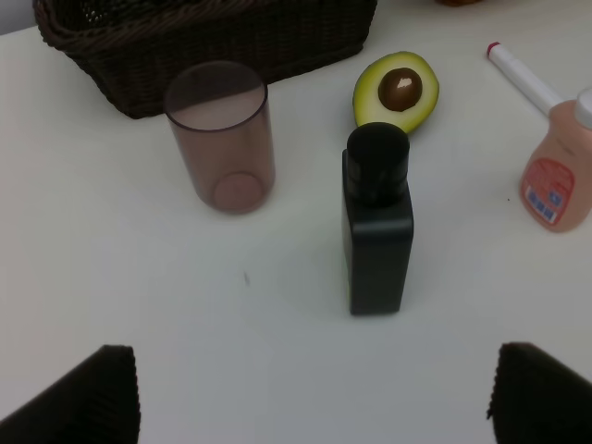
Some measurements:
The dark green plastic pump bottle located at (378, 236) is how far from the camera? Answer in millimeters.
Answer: 295mm.
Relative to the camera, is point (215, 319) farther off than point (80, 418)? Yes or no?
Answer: Yes.
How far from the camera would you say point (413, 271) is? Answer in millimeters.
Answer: 401mm.
